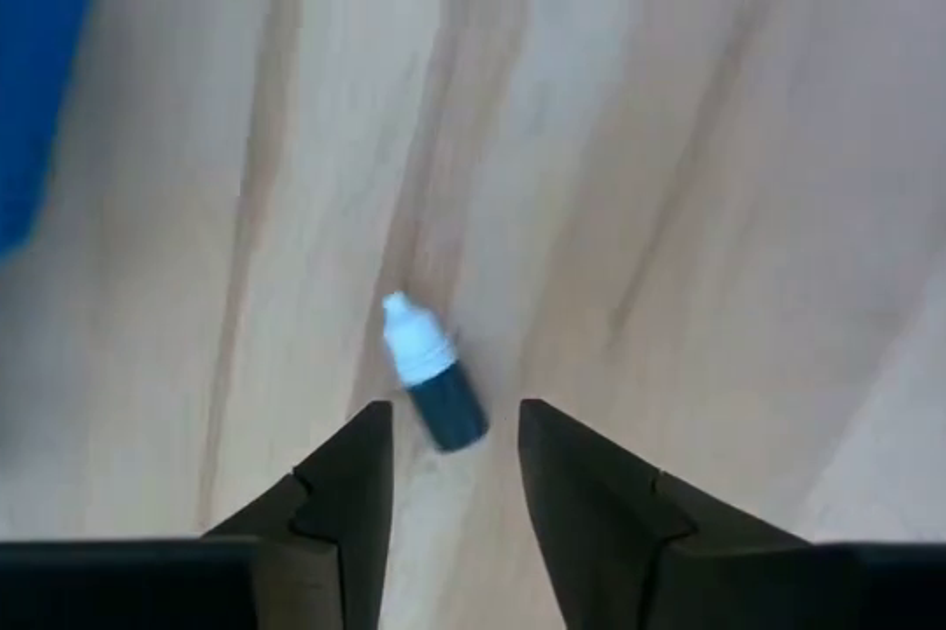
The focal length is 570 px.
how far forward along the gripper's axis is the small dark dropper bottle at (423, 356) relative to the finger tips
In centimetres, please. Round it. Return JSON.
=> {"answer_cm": 5}
